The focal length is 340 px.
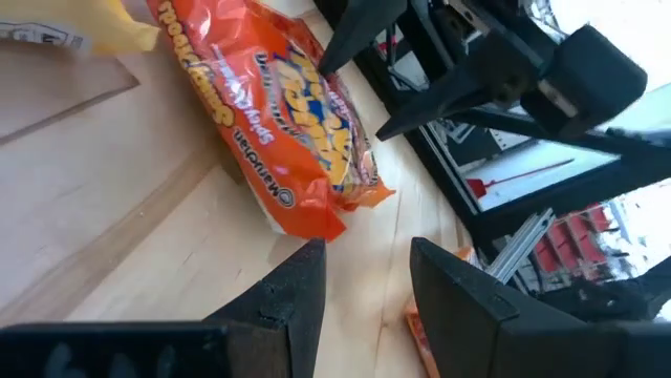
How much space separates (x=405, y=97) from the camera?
400 mm

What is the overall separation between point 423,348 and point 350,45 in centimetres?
19.3

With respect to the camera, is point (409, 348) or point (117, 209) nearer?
point (117, 209)

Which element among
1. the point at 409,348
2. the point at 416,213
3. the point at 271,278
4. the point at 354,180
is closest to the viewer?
the point at 271,278

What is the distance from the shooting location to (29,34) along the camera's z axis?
9.9cm

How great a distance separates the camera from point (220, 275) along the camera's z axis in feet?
0.419

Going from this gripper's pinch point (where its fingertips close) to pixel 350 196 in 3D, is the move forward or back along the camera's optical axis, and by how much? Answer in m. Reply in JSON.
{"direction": "forward", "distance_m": 0.054}

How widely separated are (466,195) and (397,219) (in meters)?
0.216

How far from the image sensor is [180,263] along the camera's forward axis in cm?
11.7

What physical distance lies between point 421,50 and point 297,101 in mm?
685

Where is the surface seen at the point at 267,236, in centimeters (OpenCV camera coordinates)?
(-3.2, 2.1, 15.7)

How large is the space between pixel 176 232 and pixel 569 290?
0.642 metres

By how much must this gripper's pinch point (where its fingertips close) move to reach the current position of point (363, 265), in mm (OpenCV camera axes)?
(6, 27, 106)

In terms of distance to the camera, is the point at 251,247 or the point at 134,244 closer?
the point at 134,244

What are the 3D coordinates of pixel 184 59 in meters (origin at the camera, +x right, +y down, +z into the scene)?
(-0.060, -0.052, 0.132)

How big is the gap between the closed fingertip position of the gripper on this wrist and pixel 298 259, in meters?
0.031

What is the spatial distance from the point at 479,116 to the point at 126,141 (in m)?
0.365

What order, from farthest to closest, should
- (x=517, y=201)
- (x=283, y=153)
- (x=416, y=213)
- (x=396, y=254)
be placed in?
(x=517, y=201), (x=416, y=213), (x=396, y=254), (x=283, y=153)

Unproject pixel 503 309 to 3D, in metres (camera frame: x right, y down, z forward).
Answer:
(0.030, 0.021, 0.062)

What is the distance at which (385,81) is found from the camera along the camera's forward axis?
39.1cm

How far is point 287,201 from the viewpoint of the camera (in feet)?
0.446

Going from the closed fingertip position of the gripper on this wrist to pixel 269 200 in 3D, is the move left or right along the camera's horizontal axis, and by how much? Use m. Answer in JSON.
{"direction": "left", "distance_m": 0.038}

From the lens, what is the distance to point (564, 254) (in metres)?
4.047

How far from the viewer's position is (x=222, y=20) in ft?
0.465

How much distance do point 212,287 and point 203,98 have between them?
0.073m

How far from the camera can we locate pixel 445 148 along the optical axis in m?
0.496

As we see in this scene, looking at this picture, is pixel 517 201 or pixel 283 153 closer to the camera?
pixel 283 153
